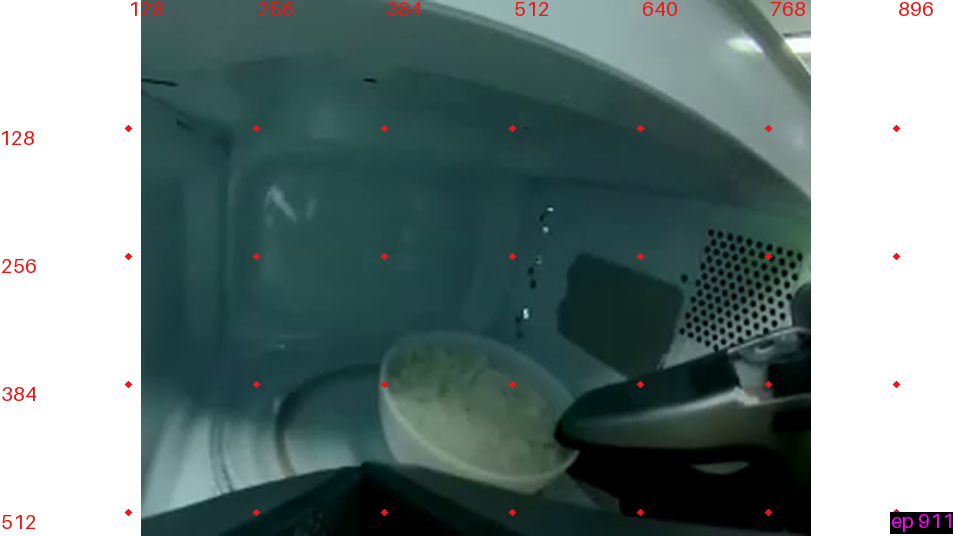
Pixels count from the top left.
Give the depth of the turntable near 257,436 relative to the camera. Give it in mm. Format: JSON {"value_mm": 173}
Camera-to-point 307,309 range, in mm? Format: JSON {"value_mm": 298}
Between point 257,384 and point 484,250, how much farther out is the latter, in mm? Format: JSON {"value_mm": 157}
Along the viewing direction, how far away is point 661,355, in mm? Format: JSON {"value_mm": 239}
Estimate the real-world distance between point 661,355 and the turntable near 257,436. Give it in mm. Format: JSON {"value_mm": 261}
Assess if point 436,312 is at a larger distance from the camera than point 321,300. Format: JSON {"value": true}
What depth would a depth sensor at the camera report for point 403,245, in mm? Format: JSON {"value_mm": 332}
